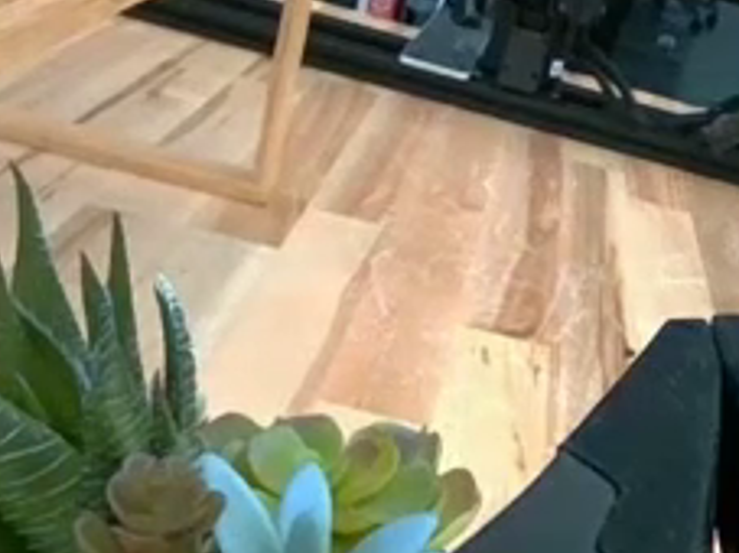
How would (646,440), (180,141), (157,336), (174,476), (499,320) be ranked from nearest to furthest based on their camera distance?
(646,440), (174,476), (157,336), (499,320), (180,141)

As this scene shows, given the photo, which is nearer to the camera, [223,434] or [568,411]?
[223,434]

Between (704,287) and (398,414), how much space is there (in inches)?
9.22

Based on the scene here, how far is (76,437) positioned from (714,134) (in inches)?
23.58

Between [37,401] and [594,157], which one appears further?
[594,157]

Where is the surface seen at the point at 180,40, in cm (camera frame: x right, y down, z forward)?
(-12.6, -16.4, 75.6)

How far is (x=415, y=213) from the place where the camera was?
0.58 meters

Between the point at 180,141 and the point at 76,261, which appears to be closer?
the point at 76,261

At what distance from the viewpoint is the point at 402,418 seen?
411 mm

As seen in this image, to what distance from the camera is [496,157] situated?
678 millimetres

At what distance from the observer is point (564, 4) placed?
2.289 feet

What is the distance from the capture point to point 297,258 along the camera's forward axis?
20.00 inches

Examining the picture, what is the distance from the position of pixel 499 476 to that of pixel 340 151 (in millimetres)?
295

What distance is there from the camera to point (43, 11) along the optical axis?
234 mm

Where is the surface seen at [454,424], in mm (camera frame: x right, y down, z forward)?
(34, 56, 412)

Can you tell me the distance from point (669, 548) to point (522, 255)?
1.647 ft

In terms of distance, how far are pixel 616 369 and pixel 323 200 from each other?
188 millimetres

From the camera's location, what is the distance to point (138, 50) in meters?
0.72

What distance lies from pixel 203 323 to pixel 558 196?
27.4 centimetres

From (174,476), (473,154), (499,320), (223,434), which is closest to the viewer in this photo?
(174,476)

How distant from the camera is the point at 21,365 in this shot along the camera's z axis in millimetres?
215

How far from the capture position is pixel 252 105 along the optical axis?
67.4 cm

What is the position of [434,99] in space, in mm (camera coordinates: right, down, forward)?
(48, -127, 752)
